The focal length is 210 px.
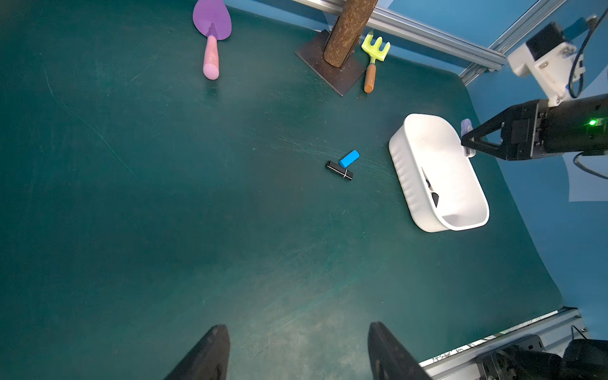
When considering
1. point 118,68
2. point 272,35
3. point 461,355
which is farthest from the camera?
point 272,35

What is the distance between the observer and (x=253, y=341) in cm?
27.7

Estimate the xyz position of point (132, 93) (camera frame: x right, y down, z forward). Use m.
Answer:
(-0.258, -0.147, 0.323)

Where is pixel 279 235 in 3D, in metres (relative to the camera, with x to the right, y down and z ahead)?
(-0.034, 0.057, 0.331)

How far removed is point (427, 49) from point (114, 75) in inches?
30.10

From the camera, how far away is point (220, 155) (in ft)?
1.111

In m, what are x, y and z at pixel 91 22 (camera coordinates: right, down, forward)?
(-0.331, -0.258, 0.335)

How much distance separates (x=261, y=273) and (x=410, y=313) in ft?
0.873

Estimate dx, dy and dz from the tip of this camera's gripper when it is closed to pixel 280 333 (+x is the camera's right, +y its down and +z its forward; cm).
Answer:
(-2.9, 12.4, 19.5)

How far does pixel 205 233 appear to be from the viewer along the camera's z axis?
29.8 cm

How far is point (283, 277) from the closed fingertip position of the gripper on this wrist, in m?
0.229

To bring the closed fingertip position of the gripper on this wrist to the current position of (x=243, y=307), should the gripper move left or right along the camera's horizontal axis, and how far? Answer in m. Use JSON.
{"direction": "left", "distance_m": 0.078}

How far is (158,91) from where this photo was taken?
33.7 centimetres

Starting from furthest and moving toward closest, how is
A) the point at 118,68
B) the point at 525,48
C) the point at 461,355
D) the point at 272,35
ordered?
the point at 272,35 → the point at 461,355 → the point at 118,68 → the point at 525,48

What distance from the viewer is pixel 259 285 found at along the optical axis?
30.0 centimetres

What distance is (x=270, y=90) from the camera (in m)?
0.410

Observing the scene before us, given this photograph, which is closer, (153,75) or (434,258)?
(153,75)

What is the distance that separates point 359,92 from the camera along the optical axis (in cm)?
49.1

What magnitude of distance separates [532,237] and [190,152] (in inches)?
33.43

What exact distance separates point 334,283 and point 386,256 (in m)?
0.116

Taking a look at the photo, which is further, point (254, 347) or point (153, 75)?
point (153, 75)

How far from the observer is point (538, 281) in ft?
1.631

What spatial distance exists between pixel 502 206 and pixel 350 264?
0.473m

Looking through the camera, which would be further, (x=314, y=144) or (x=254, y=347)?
(x=314, y=144)

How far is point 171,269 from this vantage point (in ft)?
0.893

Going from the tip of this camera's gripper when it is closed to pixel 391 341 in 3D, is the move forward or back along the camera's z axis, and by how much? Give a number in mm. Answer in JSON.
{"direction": "back", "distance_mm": 19}

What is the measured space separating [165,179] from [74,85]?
0.179 metres
